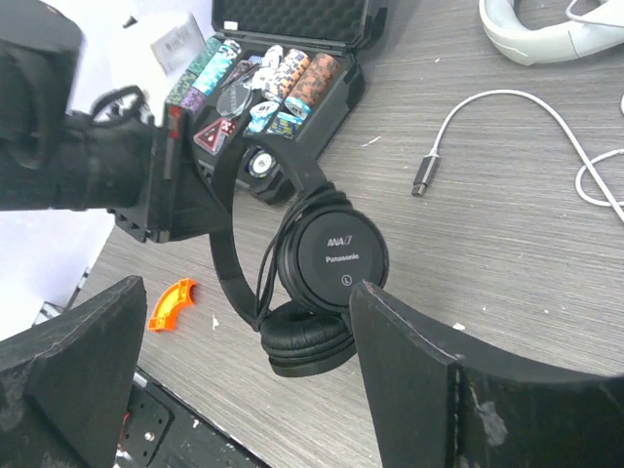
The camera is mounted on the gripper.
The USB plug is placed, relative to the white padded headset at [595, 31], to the left in this shot.
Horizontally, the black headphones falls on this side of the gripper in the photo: right
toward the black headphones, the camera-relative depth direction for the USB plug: closer
